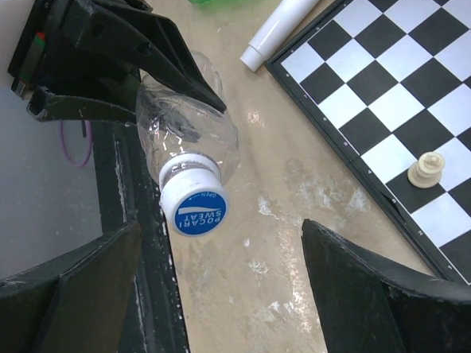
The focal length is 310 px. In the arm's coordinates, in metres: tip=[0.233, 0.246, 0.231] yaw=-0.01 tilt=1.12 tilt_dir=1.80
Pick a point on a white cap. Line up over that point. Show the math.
White cap: pixel (194, 197)
Spot straight below the gripper: (219, 227)
Error right in the image: about -0.002 m
Error up in the image: about 0.012 m
Image right, in the arm's axes = (cos(yaw), sin(yaw)) = (cos(-0.01), sin(-0.01)) = (1.000, -0.010)
Image up, in the arm's axes = (-sin(yaw), cos(yaw)) = (0.010, 1.000)
Move = error right * image right + error up * image up = -0.002 * (1.000, -0.010) + 0.012 * (0.010, 1.000) = (-0.002, 0.012) m
Goal = tip + move = (0.233, 0.246) + (-0.002, 0.012) = (0.231, 0.258) m
Distance to move = sqrt((-0.002)^2 + 0.012^2) = 0.012 m
Lined up before moving (within 0.02 m)? 0.012 < 0.02, so yes
